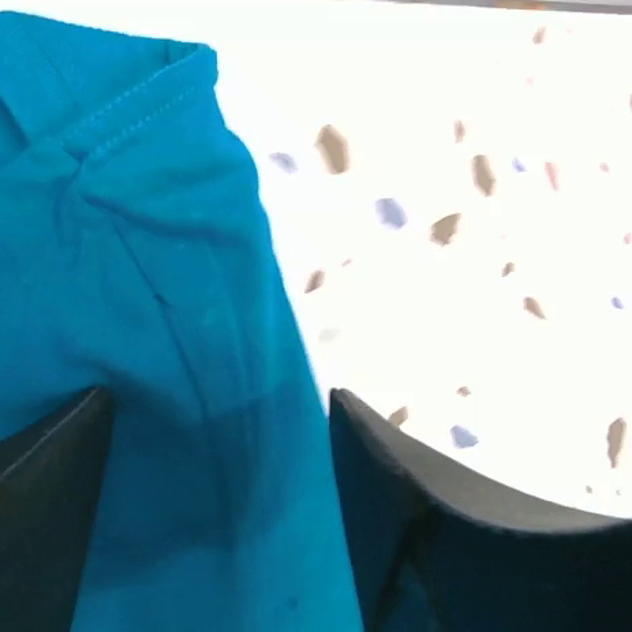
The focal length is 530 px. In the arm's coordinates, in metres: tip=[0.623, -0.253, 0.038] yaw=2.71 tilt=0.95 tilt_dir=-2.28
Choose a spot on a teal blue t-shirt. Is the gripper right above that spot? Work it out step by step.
Teal blue t-shirt: pixel (37, 228)
Spot straight below the gripper: (212, 394)
Offset right in the image ≈ -0.048 m
Offset up in the image ≈ 0.044 m
Image right, in the arm's axes = (cos(yaw), sin(yaw)) = (cos(2.71), sin(2.71)) = (-0.908, 0.418)
Image up, in the arm's axes = (-sin(yaw), cos(yaw)) = (-0.418, -0.908)
Move = offset right × image right + offset up × image up = -0.048 × (-0.908, 0.418) + 0.044 × (-0.418, -0.908) = (0.025, -0.060) m
Goal = tip + move = (0.623, -0.253) + (0.025, -0.060) = (0.648, -0.313) m
Distance to move = √(0.025² + (-0.060)²) = 0.065 m
Lined up (within 0.02 m)? 0.065 ≥ 0.02, so no
